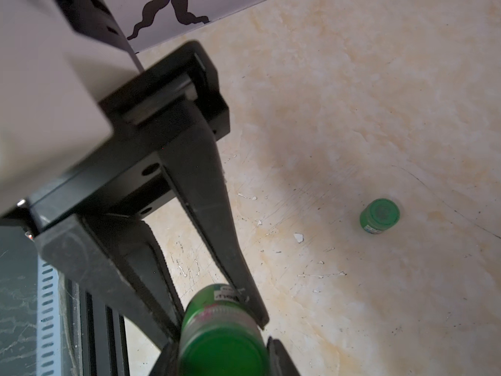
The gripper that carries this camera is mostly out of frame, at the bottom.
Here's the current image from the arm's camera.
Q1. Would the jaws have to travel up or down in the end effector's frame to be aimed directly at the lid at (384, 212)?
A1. It's down.

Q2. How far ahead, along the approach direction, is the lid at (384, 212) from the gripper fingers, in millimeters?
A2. I'd say 201 millimeters.

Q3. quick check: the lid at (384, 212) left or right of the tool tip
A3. From what I can see, right.

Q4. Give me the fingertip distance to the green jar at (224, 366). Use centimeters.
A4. approx 1.1 centimeters

